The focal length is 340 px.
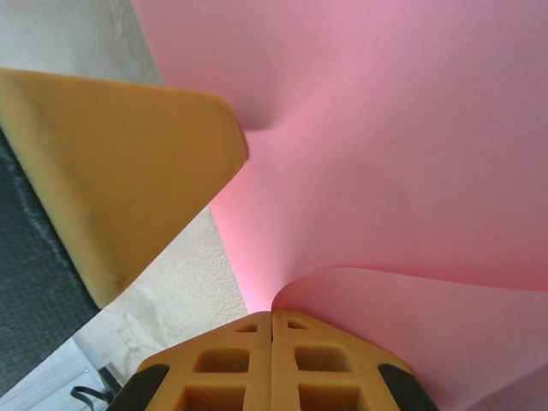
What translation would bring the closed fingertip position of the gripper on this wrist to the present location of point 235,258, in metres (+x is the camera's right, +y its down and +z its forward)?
(-0.012, -0.017, 0.012)

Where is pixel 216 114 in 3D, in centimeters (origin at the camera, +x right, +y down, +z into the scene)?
(-1.1, -1.7, 6.5)

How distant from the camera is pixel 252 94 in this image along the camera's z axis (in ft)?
0.246

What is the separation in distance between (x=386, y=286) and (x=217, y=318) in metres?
0.086

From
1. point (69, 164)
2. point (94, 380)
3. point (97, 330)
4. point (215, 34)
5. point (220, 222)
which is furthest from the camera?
point (94, 380)

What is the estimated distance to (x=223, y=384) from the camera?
59 mm

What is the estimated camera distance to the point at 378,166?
60 millimetres

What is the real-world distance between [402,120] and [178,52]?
6.2 cm

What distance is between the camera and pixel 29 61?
0.177 m

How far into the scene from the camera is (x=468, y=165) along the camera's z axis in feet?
0.164

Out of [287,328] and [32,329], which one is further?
[287,328]

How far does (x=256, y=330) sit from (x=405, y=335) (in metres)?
0.032

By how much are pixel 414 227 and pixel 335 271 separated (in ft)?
0.076

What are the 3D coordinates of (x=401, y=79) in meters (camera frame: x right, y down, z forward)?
(0.020, -0.019, 0.052)

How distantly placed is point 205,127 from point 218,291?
78 mm

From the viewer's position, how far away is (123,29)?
101 millimetres

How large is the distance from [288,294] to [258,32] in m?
0.064

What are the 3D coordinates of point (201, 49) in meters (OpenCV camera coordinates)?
(-0.017, -0.037, 0.081)

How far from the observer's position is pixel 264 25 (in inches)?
2.58

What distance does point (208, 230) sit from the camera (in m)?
0.113

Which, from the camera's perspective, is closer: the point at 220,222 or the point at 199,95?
the point at 199,95

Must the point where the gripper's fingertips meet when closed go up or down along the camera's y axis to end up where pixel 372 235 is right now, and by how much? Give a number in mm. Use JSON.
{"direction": "up", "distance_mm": 27}

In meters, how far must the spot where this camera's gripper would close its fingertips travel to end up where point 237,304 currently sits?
0.028

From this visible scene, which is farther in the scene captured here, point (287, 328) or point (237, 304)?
point (237, 304)

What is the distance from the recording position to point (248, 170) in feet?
0.282

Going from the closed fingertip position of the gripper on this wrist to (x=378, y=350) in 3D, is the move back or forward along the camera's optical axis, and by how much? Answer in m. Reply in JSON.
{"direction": "back", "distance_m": 0.026}

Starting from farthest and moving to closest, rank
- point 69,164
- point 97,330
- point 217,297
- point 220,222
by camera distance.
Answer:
point 97,330 → point 217,297 → point 220,222 → point 69,164
